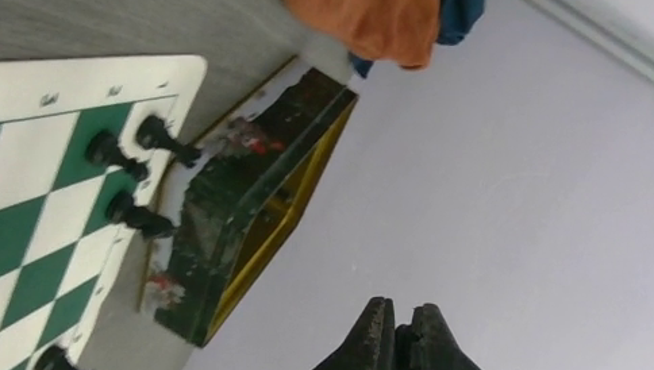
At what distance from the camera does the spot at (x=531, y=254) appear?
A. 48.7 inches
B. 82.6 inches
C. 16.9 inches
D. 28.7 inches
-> D
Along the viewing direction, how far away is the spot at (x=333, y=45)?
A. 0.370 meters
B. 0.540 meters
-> B
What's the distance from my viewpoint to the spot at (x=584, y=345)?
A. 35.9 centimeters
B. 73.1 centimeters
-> B
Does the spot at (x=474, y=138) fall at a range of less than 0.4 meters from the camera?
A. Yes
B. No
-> B
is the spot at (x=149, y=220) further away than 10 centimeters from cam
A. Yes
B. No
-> A
